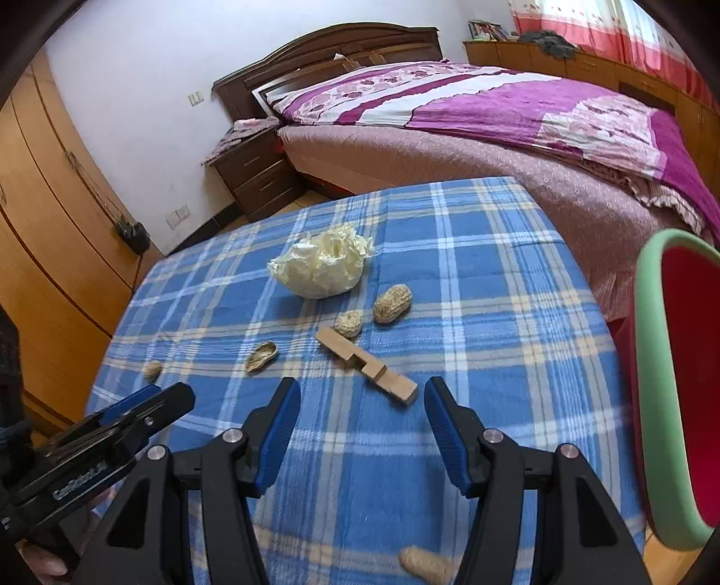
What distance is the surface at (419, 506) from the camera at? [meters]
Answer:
0.11 m
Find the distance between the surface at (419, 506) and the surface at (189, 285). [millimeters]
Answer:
337 mm
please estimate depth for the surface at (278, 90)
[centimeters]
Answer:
134 cm
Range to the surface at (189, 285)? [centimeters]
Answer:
30 cm
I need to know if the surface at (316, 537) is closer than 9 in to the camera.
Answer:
Yes
